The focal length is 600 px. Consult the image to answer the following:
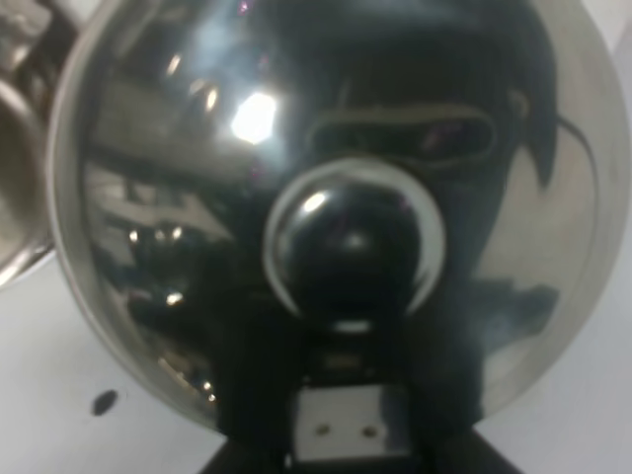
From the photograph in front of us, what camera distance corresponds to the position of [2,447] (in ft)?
0.653

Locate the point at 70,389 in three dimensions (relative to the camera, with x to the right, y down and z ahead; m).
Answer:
(-0.083, 0.051, 0.203)

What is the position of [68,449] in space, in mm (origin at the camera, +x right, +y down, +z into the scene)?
(-88, 74, 214)

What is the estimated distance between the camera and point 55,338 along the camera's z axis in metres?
0.192

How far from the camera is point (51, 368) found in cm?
19.6

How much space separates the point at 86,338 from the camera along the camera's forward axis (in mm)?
198

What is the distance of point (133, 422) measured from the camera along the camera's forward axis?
8.84 inches

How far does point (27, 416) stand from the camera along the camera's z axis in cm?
19.9

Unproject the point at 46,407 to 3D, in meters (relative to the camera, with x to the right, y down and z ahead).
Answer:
(-0.090, 0.056, 0.201)

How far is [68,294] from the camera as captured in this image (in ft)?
0.615

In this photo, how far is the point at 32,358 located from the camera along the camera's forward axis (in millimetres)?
191

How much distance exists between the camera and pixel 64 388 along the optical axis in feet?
0.662
